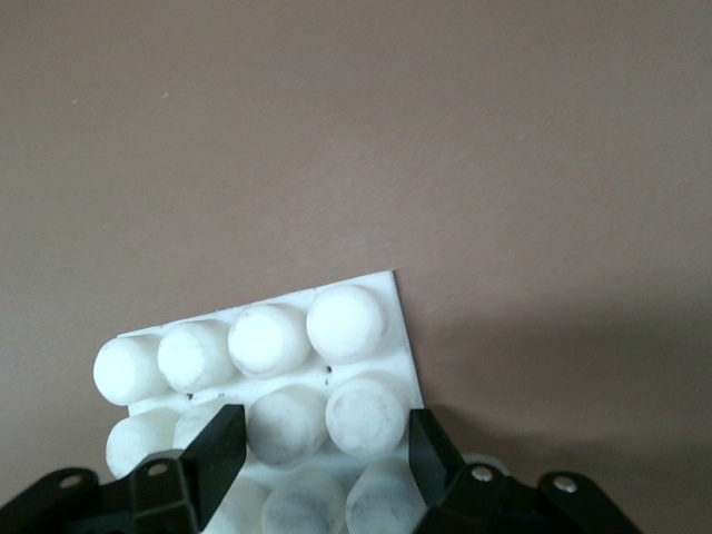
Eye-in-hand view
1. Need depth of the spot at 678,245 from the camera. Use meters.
The camera is 0.136 meters from the spot at 678,245.
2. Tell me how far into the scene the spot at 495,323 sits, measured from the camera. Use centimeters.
Roughly 15.1 centimeters.
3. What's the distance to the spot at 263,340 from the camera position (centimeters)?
It's roughly 14.9 centimeters from the lens.
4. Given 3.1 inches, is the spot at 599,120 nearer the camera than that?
no
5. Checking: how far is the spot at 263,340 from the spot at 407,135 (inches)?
Roughly 3.7 inches in a straight line.
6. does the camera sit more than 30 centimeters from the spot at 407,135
no
